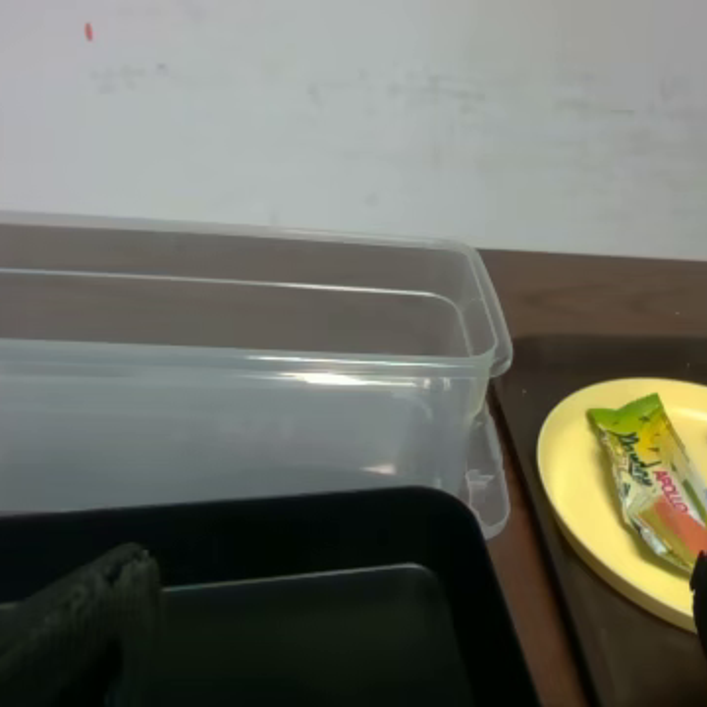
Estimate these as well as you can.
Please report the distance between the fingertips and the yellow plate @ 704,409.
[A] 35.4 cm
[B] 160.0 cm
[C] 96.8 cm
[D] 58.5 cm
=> [A]
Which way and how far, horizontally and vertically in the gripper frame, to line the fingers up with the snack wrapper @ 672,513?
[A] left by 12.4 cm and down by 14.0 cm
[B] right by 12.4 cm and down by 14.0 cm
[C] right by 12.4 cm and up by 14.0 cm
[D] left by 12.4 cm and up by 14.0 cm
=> [B]
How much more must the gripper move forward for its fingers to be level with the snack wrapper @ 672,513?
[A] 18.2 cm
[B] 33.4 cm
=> [A]
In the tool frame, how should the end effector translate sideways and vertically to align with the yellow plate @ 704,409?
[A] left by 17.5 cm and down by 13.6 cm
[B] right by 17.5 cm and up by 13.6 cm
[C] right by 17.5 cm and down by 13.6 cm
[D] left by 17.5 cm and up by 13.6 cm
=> [C]
